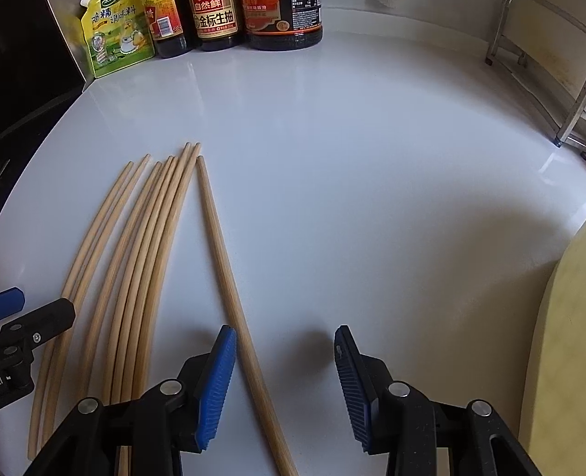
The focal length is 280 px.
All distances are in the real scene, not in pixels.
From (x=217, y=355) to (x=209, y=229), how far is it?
0.09 metres

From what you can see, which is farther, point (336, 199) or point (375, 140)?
point (375, 140)

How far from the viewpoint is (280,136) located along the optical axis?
205mm

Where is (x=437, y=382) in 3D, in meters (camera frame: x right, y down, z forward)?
(0.072, 0.068, 0.113)

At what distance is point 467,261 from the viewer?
146 mm

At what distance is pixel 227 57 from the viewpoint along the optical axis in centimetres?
30.3

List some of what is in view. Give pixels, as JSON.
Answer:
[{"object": "metal rack", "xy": [559, 61]}, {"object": "yellow seasoning bag", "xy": [117, 24]}]

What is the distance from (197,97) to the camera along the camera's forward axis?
249mm

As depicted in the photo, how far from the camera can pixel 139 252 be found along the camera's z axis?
0.501 ft

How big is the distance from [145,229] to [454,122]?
10.65 inches

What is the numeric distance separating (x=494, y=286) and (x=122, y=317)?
0.22 m

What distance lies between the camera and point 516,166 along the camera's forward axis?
191mm

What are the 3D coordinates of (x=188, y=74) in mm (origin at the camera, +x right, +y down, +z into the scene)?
(-122, -200, 285)

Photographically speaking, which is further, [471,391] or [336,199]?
[336,199]

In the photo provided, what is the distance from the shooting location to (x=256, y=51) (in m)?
0.31

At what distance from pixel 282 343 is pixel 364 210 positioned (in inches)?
3.56

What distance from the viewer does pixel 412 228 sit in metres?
0.16
